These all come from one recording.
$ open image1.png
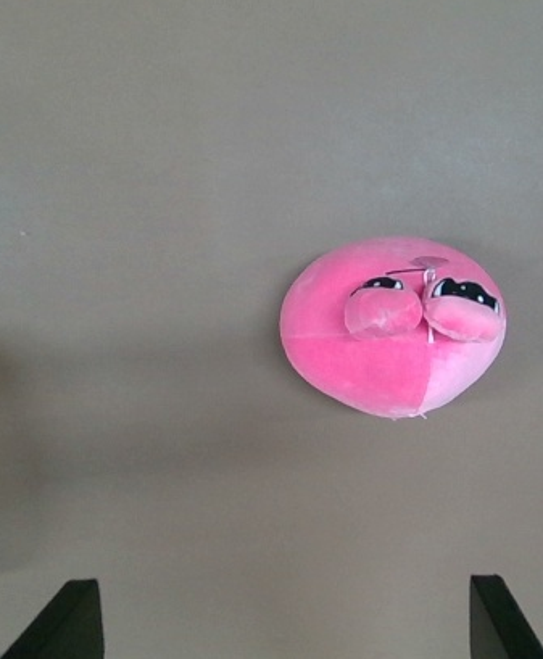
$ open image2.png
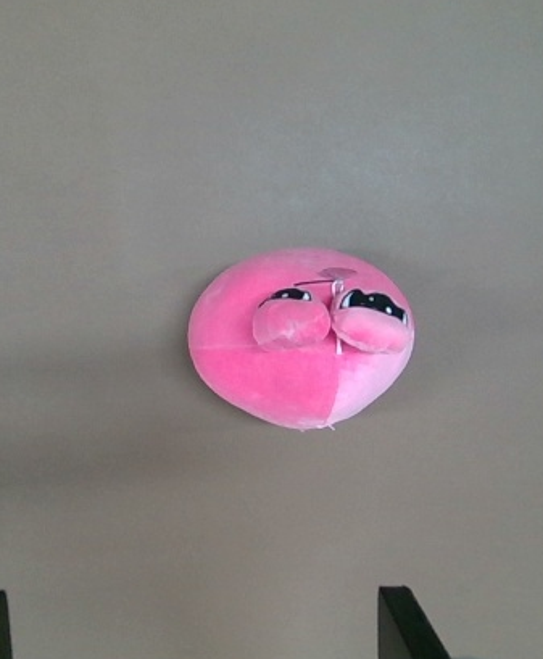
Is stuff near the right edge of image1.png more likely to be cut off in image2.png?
No.
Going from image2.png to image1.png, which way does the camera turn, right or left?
Left.
